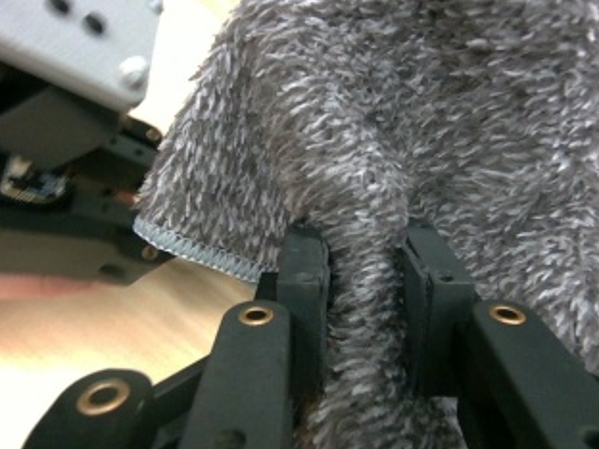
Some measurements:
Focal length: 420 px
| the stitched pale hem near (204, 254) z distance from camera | 10.8 centimetres |
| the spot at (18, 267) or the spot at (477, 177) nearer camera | the spot at (477, 177) |
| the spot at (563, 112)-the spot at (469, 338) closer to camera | the spot at (469, 338) |
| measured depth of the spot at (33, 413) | 17.3 centimetres |
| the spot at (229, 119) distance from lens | 9.6 centimetres |
